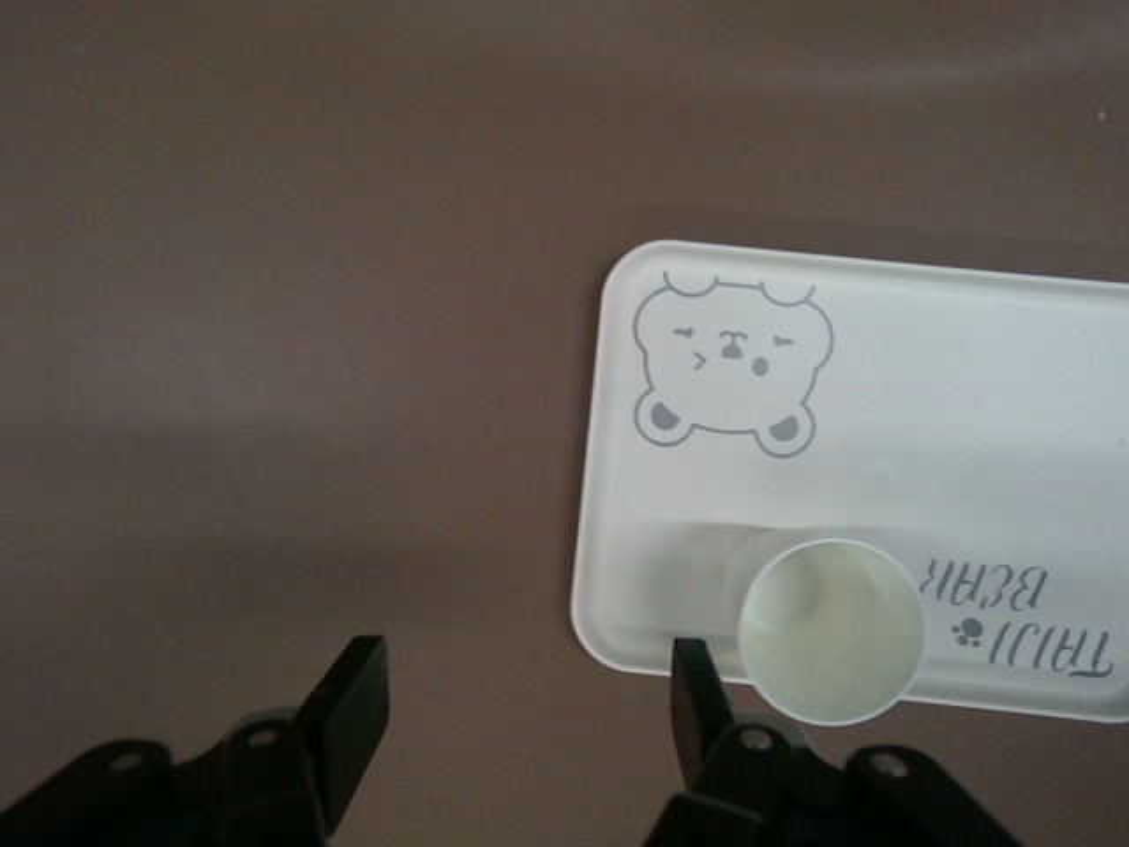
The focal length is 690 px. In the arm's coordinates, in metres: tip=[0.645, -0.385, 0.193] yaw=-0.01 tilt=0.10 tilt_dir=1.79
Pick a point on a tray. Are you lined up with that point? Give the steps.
Tray: pixel (939, 410)
Where the gripper would land: (560, 553)
Offset right in the picture: about 0.196 m
Offset up in the picture: about 0.071 m
Picture right, in the arm's axes = (cos(yaw), sin(yaw)) = (cos(-0.01), sin(-0.01)) = (1.000, -0.010)
Picture up, in the arm's axes = (-sin(yaw), cos(yaw)) = (0.010, 1.000)
Move = offset right * picture right + offset up * picture up = 0.196 * (1.000, -0.010) + 0.071 * (0.010, 1.000) = (0.197, 0.069) m
Goal = tip + move = (0.645, -0.385) + (0.197, 0.069) = (0.842, -0.316) m
Distance to move = sqrt(0.197^2 + 0.069^2) = 0.209 m
Lined up (within 0.02 m)? 0.209 >= 0.02, so no
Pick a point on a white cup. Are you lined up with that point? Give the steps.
White cup: pixel (833, 616)
Where the gripper would land: (560, 553)
Offset right in the picture: about 0.141 m
Offset up in the picture: about -0.036 m
Picture right, in the arm's axes = (cos(yaw), sin(yaw)) = (cos(-0.01), sin(-0.01)) = (1.000, -0.010)
Picture up, in the arm's axes = (-sin(yaw), cos(yaw)) = (0.010, 1.000)
Move = offset right * picture right + offset up * picture up = 0.141 * (1.000, -0.010) + (-0.036) * (0.010, 1.000) = (0.141, -0.037) m
Goal = tip + move = (0.645, -0.385) + (0.141, -0.037) = (0.786, -0.422) m
Distance to move = sqrt(0.141^2 + (-0.037)^2) = 0.146 m
Lined up (within 0.02 m)? 0.146 >= 0.02, so no
